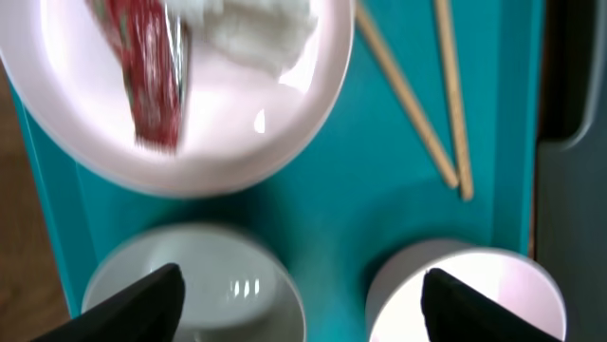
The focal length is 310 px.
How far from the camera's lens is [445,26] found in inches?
7.36

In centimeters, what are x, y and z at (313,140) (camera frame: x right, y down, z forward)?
(0.6, -2.1, 20.0)

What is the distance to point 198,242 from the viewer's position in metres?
0.203

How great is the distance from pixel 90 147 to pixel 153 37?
0.246ft

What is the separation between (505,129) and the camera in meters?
0.201

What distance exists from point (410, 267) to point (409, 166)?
6.5cm

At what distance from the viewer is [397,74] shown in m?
0.190

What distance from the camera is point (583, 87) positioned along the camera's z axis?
17.8cm

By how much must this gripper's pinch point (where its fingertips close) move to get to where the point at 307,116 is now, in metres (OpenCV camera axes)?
(0.003, -0.067, 0.088)

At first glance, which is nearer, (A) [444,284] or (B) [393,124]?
(A) [444,284]

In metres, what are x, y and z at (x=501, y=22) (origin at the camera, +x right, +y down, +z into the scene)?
(0.124, -0.094, 0.192)

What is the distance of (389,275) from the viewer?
19.8 centimetres

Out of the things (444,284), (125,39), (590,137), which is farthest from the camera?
(590,137)

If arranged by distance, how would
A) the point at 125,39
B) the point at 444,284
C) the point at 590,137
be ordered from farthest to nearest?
1. the point at 590,137
2. the point at 125,39
3. the point at 444,284

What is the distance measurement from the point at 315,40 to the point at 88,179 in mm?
167

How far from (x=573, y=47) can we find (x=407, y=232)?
5.94 inches

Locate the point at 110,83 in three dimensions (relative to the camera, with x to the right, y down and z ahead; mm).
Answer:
(-115, -53, 181)

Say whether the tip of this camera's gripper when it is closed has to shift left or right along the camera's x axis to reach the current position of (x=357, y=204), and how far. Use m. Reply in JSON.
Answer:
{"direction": "right", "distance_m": 0.037}

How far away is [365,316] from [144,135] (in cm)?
17.8

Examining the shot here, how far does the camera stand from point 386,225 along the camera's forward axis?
213 millimetres

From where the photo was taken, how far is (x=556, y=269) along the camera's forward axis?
0.212m

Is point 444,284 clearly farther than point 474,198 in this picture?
No

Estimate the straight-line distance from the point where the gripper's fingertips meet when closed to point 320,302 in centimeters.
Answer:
14.0

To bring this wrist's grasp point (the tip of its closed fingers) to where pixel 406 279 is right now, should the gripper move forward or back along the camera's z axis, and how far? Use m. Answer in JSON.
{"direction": "forward", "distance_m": 0.074}

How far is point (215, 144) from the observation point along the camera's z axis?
0.628 ft

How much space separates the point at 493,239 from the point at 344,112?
141mm

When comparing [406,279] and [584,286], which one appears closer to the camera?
[406,279]
